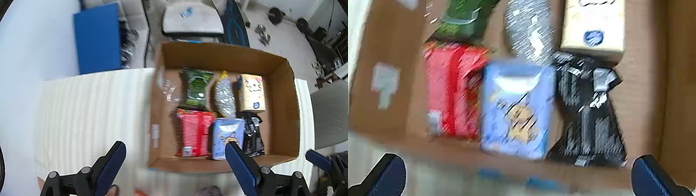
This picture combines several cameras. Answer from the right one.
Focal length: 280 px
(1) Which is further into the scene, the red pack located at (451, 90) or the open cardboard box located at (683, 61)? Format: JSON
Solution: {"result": "red pack"}
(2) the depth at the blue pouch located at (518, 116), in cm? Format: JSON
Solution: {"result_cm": 26.2}
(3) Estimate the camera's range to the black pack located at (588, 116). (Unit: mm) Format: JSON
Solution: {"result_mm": 258}
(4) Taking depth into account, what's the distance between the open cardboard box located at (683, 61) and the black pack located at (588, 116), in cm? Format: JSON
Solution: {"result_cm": 10.8}
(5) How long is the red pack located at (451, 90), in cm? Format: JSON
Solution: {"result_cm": 10.1}
